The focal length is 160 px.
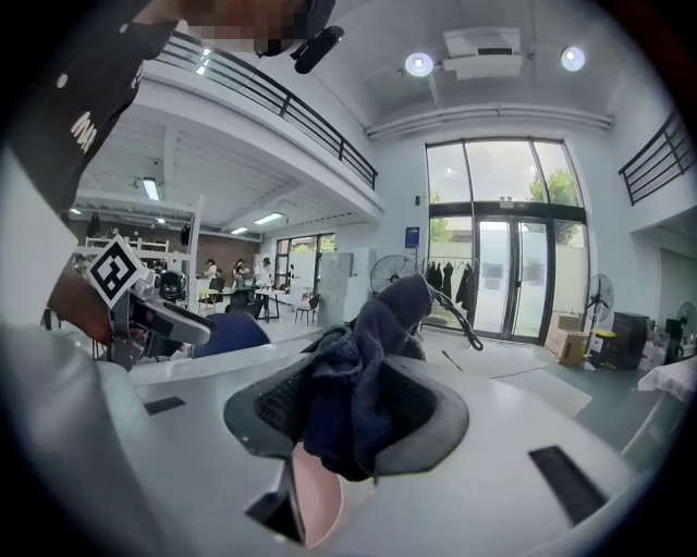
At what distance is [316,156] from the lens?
1.85 metres

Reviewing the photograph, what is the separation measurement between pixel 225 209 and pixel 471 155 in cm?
633.5

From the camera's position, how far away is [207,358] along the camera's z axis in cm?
48.1

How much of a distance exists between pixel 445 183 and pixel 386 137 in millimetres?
1954

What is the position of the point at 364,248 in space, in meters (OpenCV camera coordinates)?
(0.432, -0.627, 3.921)

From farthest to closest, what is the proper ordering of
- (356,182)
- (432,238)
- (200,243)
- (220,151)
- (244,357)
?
(200,243) > (432,238) > (356,182) > (220,151) > (244,357)

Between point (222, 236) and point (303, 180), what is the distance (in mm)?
4601

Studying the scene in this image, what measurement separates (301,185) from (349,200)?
0.84 metres

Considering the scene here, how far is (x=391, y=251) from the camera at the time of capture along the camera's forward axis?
141.11 inches

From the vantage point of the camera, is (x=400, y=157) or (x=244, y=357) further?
(x=400, y=157)

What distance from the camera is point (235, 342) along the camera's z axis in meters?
0.80

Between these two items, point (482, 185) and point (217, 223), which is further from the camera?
point (217, 223)

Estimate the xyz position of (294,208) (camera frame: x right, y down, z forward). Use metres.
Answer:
(-1.276, -1.638, 3.815)

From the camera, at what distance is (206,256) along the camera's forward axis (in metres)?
4.38

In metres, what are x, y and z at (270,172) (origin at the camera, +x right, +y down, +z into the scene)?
(-1.191, -1.612, 2.222)

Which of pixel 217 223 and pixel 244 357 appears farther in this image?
pixel 217 223

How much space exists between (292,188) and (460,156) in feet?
12.61

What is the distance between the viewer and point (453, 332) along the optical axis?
9.494ft

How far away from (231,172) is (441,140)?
457.8cm

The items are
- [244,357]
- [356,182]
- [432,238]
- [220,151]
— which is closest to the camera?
[244,357]

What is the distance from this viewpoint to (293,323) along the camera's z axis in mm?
3958

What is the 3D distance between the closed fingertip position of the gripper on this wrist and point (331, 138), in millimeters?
3256

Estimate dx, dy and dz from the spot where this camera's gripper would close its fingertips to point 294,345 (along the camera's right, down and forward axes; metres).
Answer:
(-0.257, 0.310, 0.679)

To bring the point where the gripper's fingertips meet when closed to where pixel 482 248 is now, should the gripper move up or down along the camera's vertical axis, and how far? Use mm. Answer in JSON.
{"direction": "up", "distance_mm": 566}

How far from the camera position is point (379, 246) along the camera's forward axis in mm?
3766

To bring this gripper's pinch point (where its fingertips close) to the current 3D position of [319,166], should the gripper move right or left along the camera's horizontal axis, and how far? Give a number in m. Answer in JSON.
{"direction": "left", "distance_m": 0.358}

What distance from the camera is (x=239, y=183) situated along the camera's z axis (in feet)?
8.19
